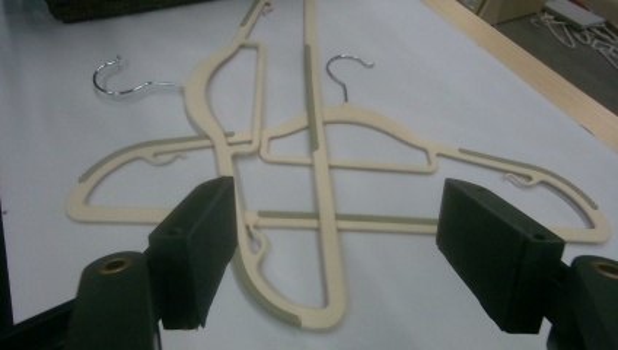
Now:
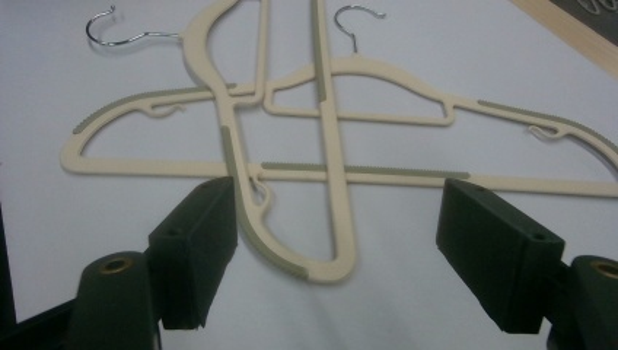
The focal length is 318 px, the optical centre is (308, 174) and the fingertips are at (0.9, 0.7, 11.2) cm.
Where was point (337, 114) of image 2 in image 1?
[329, 162]
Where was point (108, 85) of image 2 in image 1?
[113, 133]
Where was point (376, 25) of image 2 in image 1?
[365, 74]
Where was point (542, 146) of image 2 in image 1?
[519, 193]
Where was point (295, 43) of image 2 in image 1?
[289, 91]
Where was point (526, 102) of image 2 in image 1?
[503, 150]
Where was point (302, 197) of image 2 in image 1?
[295, 245]
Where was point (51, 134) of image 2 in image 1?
[57, 183]
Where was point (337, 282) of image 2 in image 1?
[329, 329]
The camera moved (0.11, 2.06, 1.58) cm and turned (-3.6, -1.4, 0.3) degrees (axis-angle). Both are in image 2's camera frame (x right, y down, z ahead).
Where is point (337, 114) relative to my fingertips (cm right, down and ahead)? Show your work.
Match in image 1: (329, 162)
Lens distortion: small
Corrected for the turn = (329, 162) rotated by (3.6, 1.4, -0.3) degrees = (337, 142)
Parallax in y = 142 - 114 = 28 px
Pixels from centre = 142 - 174 = -32 px
Depth = (focal length * move down - pixels from centre * move ahead) / parallax = (318 * 2.06 - (-32) * 1.58) / 28 = (655.08 - (-50.56)) / 28 = 705.64 / 28 = 25.2 cm
Right of the camera = (x - centre x) * depth / focal length = (337 - 308) * 25.2 / 318 = 2.3 cm
Down from the camera = (y - centre y) * depth / focal length = (114 - 174) * 25.2 / 318 = -4.8 cm
From the fingertips = (right, down, depth) - fingertips = (2.3, -4.8, 25.2) - (0.9, 0.7, 11.2) = (1.4, -5.5, 14.0) cm
Between the fingers? no
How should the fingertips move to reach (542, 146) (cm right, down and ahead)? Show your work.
Match in image 1: (519, 193)
Lens distortion: small
Corrected for the turn = (519, 193) rotated by (3.6, 1.4, -0.3) degrees = (530, 172)
Parallax in y = 172 - 146 = 26 px
Pixels from centre = 172 - 174 = -2 px
Depth = (focal length * move down - pixels from centre * move ahead) / parallax = (318 * 2.06 - (-2) * 1.58) / 26 = (655.08 - (-3.16)) / 26 = 658.24 / 26 = 25.3 cm
Right of the camera ~ 18.9 cm
Down from the camera ~ -2.3 cm
From the fingertips = (right, down, depth) - fingertips = (18.9, -2.3, 25.3) - (0.9, 0.7, 11.2) = (18.0, -3.0, 14.1) cm
Between the fingers? no
